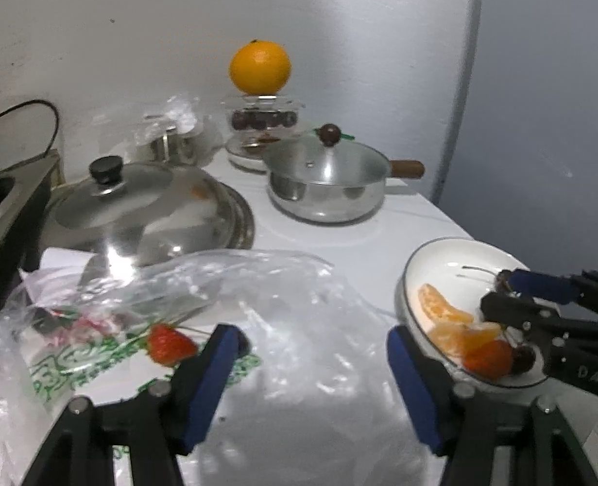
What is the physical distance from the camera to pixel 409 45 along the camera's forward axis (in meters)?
0.56

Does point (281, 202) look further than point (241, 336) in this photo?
Yes

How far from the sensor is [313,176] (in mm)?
325

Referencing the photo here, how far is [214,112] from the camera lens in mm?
532

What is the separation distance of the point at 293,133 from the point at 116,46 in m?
0.38

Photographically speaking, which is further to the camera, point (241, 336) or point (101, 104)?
point (101, 104)

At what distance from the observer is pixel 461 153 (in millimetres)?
512

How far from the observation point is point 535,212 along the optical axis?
0.38 meters

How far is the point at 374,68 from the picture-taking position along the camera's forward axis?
22.87 inches

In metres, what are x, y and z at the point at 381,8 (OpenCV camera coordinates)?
(0.175, -0.523, 0.488)

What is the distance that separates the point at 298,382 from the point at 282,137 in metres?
0.37

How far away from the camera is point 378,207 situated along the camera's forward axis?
41.4 centimetres

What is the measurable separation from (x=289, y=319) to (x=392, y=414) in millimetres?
106

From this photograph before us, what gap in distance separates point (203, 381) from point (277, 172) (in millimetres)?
283

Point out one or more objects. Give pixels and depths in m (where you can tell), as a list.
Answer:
- crumpled clear plastic bag [292, 312]
- white counter [340, 234]: 0.354 m

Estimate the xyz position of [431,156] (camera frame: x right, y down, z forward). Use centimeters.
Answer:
(38.8, -26.2, 79.5)

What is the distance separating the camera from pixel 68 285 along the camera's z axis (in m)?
0.18

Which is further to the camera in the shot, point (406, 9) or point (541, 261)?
point (406, 9)
